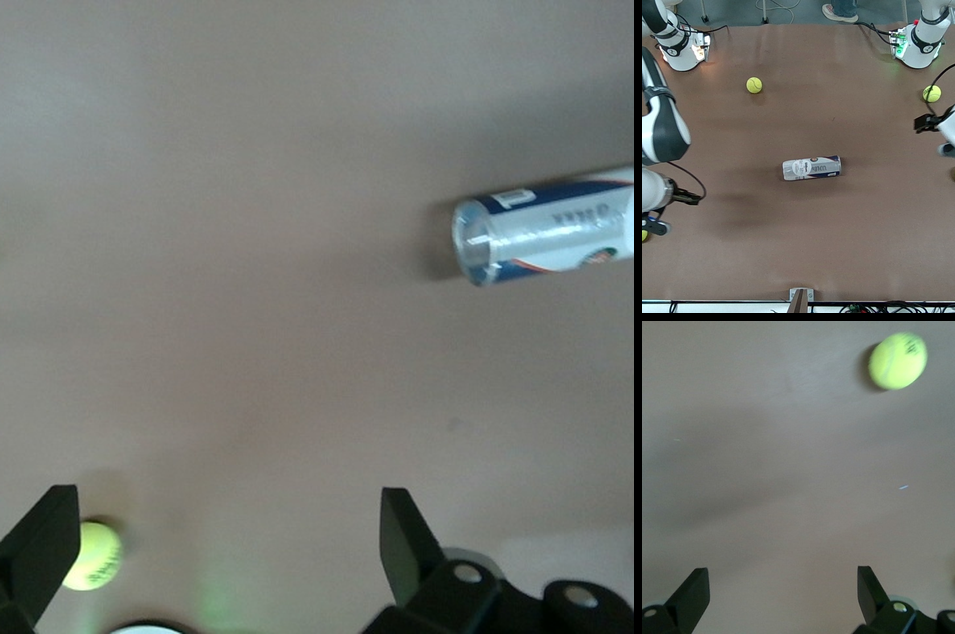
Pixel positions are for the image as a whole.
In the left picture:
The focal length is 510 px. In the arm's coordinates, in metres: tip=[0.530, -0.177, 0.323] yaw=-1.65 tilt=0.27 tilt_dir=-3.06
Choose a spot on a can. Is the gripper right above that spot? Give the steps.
Can: at (573, 222)
Going straight down, the gripper lands at: (234, 266)
Error right in the image ~ 0.279 m
Error up in the image ~ 0.043 m
Image right, in the arm's axes = (cos(yaw), sin(yaw)) = (cos(-1.65), sin(-1.65)) = (-0.079, -0.997)
Image up, in the arm's axes = (-sin(yaw), cos(yaw)) = (0.997, -0.079)
Move = error right * image right + error up * image up = 0.279 * (-0.079, -0.997) + 0.043 * (0.997, -0.079) = (0.021, -0.282) m
Target = tip + move = (0.530, -0.177) + (0.021, -0.282) = (0.551, -0.459) m
Length of the move = sqrt(0.021**2 + (-0.282)**2) = 0.283 m
Lined up (within 0.02 m)? 0.283 >= 0.02, so no
